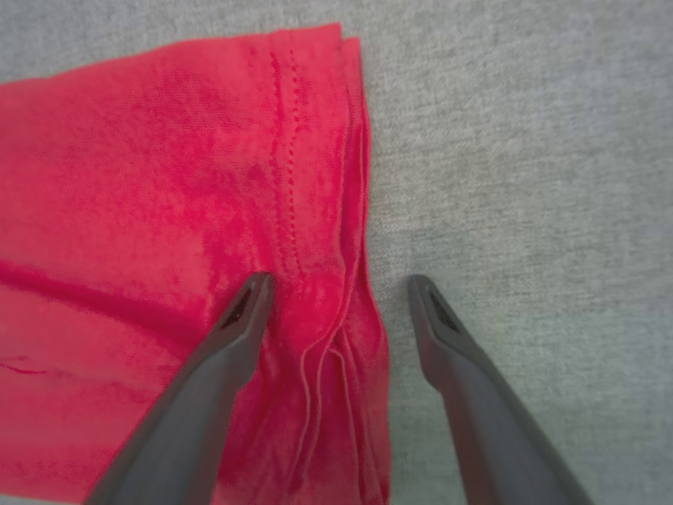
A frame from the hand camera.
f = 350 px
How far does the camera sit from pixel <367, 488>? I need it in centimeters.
10.7 cm
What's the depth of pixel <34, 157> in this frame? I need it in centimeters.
10.5 cm
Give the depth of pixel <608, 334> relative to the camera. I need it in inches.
3.6 in
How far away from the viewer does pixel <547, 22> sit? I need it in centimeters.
8.6 cm
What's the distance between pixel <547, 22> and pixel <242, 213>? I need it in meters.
0.094 m
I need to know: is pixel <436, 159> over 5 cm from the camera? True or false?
True
